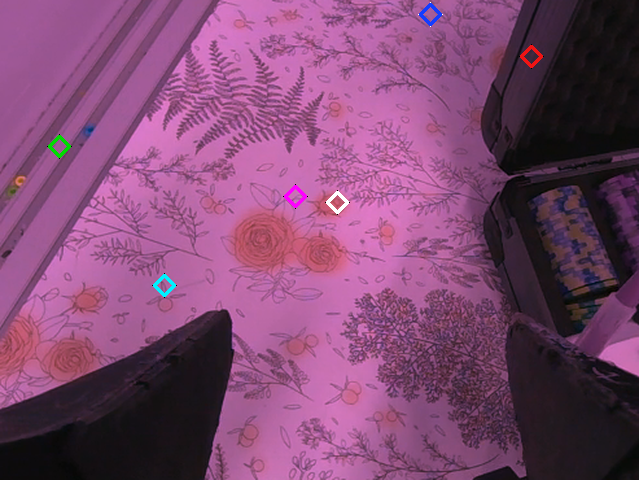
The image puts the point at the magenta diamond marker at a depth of 40.9 cm.
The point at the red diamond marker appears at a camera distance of 29.7 cm.
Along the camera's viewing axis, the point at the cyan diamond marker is 37.9 cm out.
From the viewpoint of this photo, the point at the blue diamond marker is 48.2 cm away.
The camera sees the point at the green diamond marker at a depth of 43.8 cm.
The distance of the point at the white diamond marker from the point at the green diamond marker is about 21.4 cm.
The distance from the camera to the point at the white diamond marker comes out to 40.9 cm.
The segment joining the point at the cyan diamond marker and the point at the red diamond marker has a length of 26.7 cm.
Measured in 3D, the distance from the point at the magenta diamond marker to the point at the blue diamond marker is 21.5 cm.
